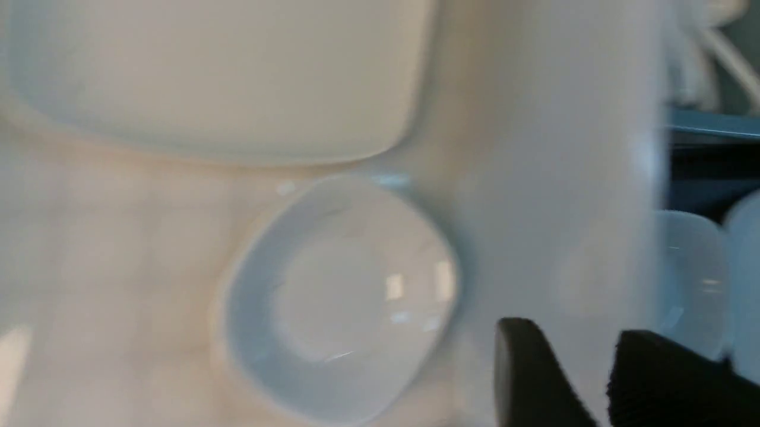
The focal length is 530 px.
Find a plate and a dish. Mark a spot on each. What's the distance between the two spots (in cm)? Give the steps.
Plate: pixel (341, 288), depth: about 32.6 cm
Dish: pixel (692, 267), depth: about 42.5 cm
Difference across the image: about 26.9 cm
Depth difference = 42.5 - 32.6 = 9.9 cm
Total distance = sqrt(difference across the image^2 + depth difference^2) = sqrt(26.9^2 + 9.9^2) = 28.7 cm
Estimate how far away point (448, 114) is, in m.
0.378
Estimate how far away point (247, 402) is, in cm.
31.5
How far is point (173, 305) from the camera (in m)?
0.307
